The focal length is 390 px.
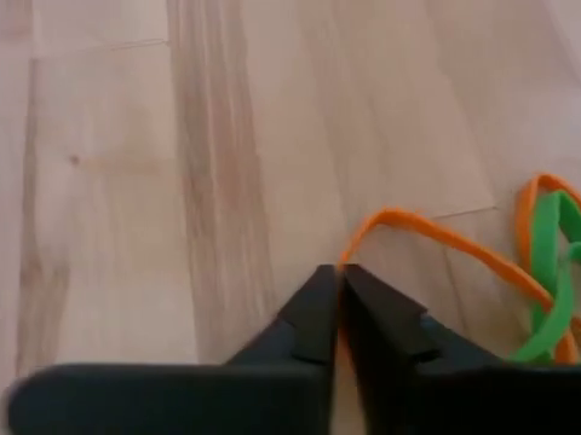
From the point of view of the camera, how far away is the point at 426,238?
113mm

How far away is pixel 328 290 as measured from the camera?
3.44 inches

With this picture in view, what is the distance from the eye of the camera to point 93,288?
10.9 cm

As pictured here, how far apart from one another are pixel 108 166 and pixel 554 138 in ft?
0.464

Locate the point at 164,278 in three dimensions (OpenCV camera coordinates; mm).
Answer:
(-35, 17, 110)

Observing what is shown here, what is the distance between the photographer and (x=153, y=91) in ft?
0.426

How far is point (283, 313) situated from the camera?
0.249 feet

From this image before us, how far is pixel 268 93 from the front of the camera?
129mm

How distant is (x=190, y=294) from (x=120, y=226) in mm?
29

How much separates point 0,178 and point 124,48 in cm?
5.7

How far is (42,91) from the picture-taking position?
0.130 m

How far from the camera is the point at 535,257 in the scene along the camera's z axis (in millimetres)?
103

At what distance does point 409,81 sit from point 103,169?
0.102 meters

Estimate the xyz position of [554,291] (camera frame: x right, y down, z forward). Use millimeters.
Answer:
(67, 19, 96)
